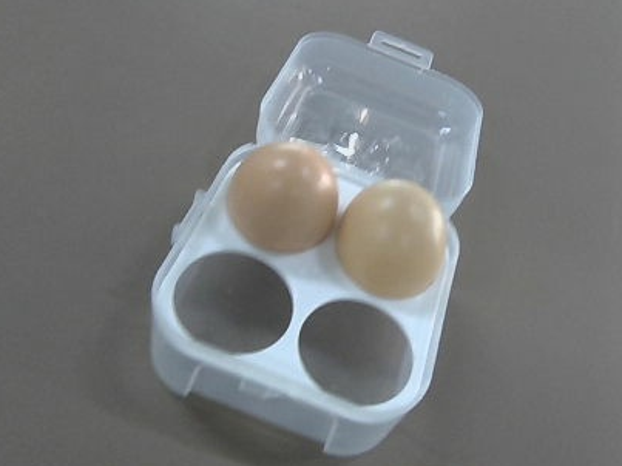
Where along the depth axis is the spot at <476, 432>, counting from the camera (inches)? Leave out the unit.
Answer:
11.0
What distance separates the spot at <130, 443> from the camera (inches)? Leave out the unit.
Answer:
9.8
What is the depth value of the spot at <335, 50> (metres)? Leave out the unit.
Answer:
0.375
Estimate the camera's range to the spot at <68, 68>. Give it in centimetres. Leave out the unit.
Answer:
35.2
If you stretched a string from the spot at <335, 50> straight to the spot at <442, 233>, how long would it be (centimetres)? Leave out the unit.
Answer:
15.0
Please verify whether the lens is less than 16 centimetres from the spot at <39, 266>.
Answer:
No.
